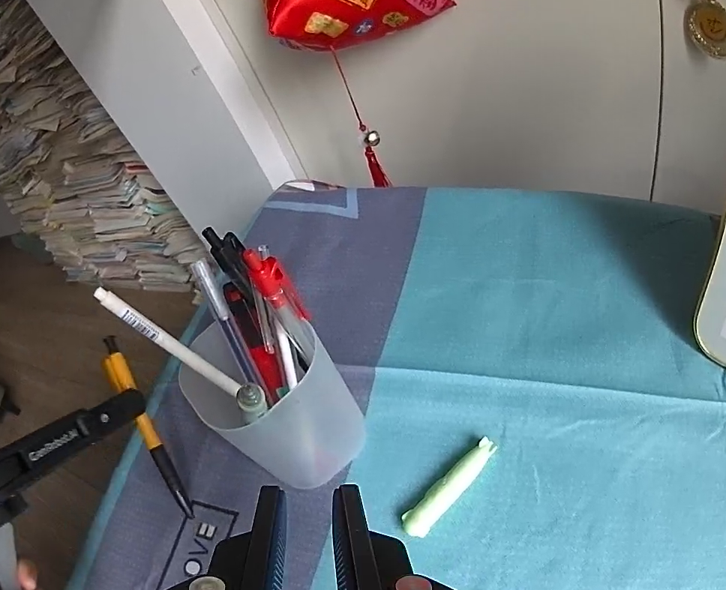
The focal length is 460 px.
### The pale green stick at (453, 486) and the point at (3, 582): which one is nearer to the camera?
the point at (3, 582)

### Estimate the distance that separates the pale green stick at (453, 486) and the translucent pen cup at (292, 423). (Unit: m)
0.096 m

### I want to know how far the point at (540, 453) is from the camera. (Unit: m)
0.238 m

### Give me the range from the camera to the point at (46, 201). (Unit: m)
1.147 m

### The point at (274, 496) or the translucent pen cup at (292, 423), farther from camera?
the translucent pen cup at (292, 423)

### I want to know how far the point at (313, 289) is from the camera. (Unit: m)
0.367 m

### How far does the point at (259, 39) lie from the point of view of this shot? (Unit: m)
0.550 m

